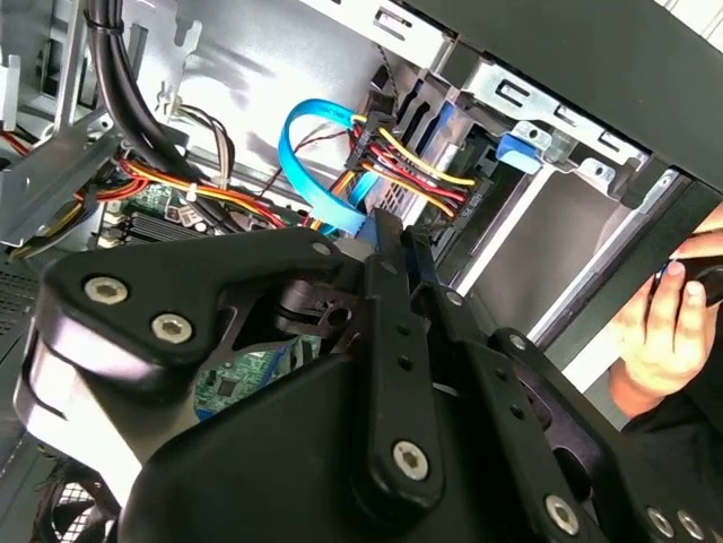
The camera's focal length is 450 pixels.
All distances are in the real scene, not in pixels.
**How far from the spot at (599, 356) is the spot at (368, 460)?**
19.9 in

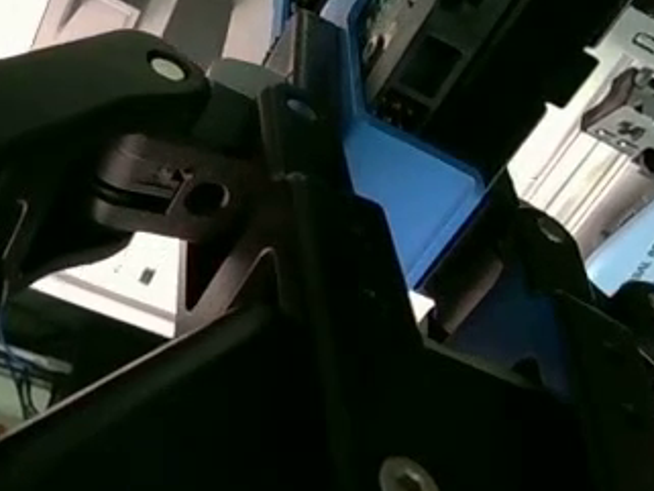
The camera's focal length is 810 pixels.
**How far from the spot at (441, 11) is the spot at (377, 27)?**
0.9 in

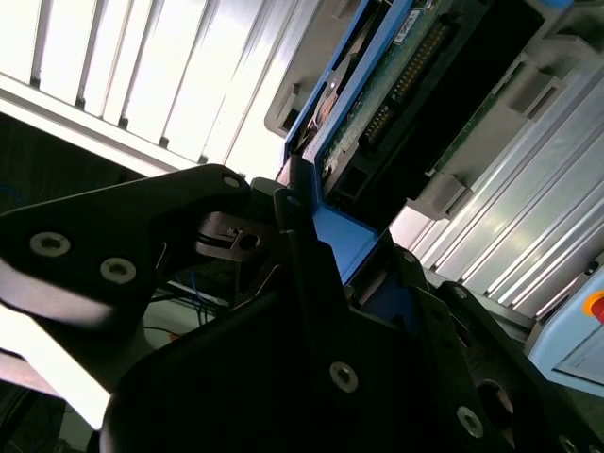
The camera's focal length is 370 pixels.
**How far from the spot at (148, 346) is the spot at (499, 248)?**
16.5 in

